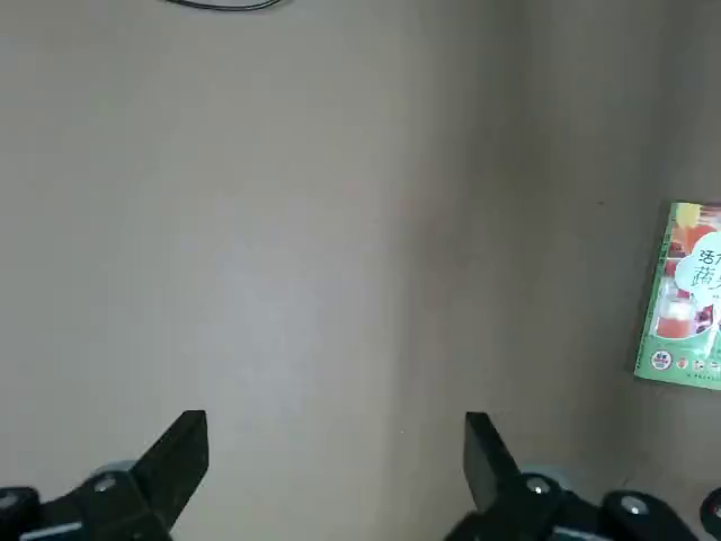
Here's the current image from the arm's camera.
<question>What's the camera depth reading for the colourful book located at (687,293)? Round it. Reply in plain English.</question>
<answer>About 58 centimetres.</answer>
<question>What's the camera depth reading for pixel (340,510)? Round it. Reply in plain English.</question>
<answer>About 62 centimetres.</answer>
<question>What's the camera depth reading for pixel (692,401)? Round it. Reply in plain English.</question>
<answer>About 61 centimetres.</answer>
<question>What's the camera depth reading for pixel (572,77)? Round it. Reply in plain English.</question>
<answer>About 56 centimetres.</answer>
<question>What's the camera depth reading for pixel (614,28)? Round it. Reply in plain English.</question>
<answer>About 55 centimetres.</answer>
